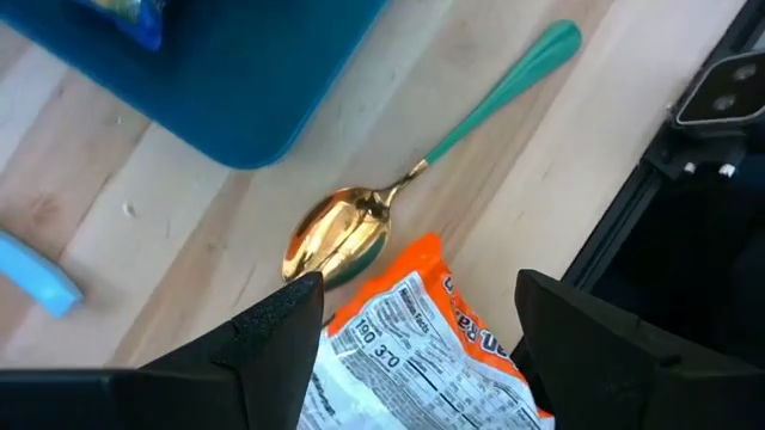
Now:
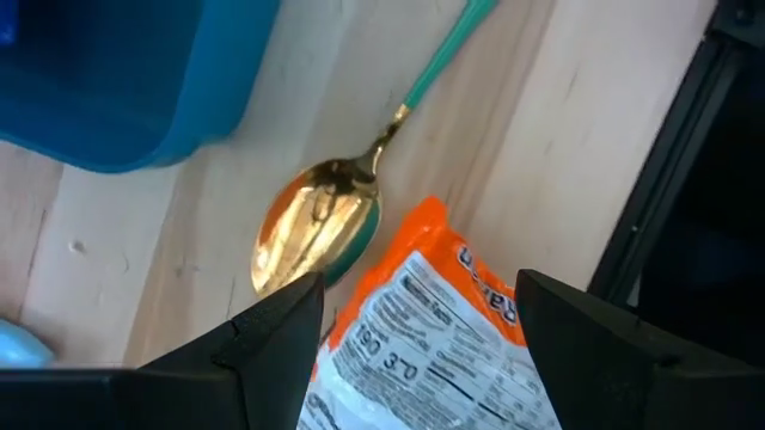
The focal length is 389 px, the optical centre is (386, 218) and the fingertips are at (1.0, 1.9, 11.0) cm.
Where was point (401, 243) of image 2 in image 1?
[404, 263]
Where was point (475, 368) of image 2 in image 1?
[442, 367]
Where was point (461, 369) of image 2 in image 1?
[432, 366]
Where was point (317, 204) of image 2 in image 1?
[348, 216]
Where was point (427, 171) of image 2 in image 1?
[428, 213]
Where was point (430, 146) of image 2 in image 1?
[435, 196]
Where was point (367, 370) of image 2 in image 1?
[360, 355]
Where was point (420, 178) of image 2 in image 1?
[422, 218]
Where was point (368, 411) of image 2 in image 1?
[354, 387]
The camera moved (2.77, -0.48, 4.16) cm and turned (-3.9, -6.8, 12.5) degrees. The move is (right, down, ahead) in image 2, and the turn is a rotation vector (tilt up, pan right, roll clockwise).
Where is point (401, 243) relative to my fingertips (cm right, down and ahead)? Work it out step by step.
Match in image 1: (404, 263)
Lens distortion: small
Without the rotation = (404, 263) rotated by (3.9, 6.8, -12.5) degrees = (457, 227)
Disparity in x = 457 − 401 = 56 px
Pixels from centre = 457 − 386 = 71 px
Depth = (focal length × move right − pixels from centre × move ahead) / disparity = (389 × 2.77 − 71 × 4.16) / 56 = (1077.53 − 295.36) / 56 = 782.17 / 56 = 14.0 cm
Right of the camera = (x − centre x) × depth / focal length = (401 − 386) × 14.0 / 389 = 0.5 cm
Down from the camera = (y − centre y) × depth / focal length = (243 − 218) × 14.0 / 389 = 0.9 cm
From the fingertips = (right, down, depth) − fingertips = (0.5, 0.9, 14.0) − (1.0, 1.9, 11.0) = (-0.5, -1.0, 3.0) cm
Between the fingers? no
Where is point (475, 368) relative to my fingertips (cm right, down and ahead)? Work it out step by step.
Match in image 1: (442, 367)
Lens distortion: small
Without the rotation = (442, 367) rotated by (3.9, 6.8, -12.5) degrees = (517, 321)
Disparity in y = 321 − 368 = -47 px
Pixels from centre = 321 − 218 = 103 px
Depth = (focal length × move down − pixels from centre × move ahead) / disparity = (389 × (-0.48) − 103 × 4.16) / (-47) = (-186.72 − 428.48) / (-47) = -615.2 / (-47) = 13.1 cm
Right of the camera = (x − centre x) × depth / focal length = (475 − 386) × 13.1 / 389 = 3.0 cm
Down from the camera = (y − centre y) × depth / focal length = (368 − 218) × 13.1 / 389 = 5.1 cm
From the fingertips = (right, down, depth) − fingertips = (3.0, 5.1, 13.1) − (1.0, 1.9, 11.0) = (2.0, 3.2, 2.1) cm
Between the fingers? no
